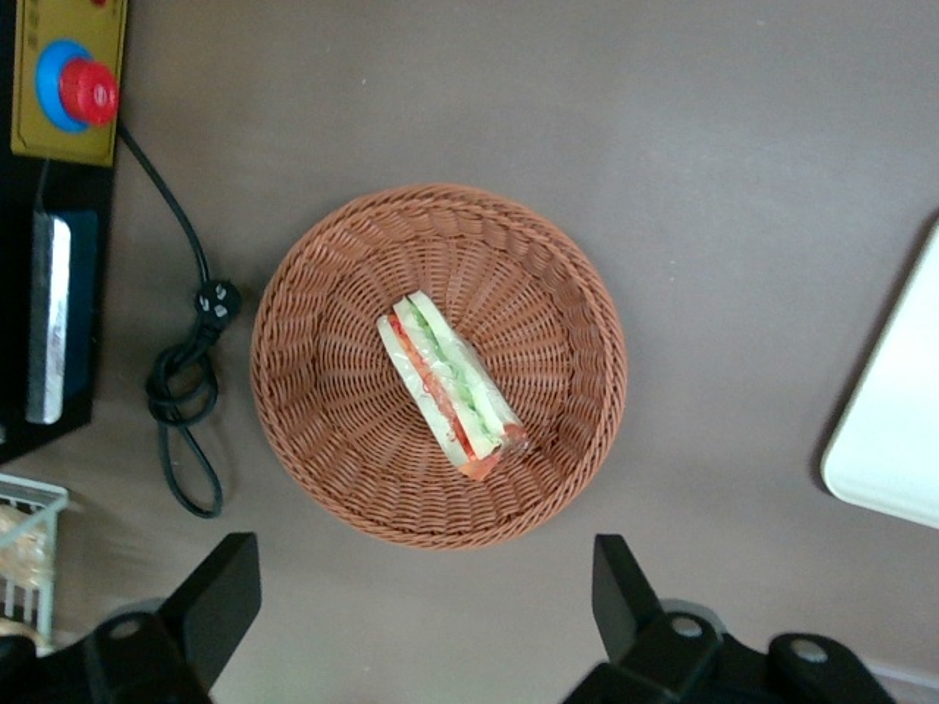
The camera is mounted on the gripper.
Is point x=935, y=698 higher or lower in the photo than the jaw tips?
lower

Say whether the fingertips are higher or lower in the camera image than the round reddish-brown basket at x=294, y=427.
lower

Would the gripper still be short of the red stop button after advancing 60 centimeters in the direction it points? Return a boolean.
false

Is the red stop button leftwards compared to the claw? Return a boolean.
true

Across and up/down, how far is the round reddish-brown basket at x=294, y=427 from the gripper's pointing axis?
left: 13.6 centimeters / down: 5.6 centimeters

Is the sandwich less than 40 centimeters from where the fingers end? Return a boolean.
true

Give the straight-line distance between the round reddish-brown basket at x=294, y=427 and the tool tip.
approx. 34.0 centimeters

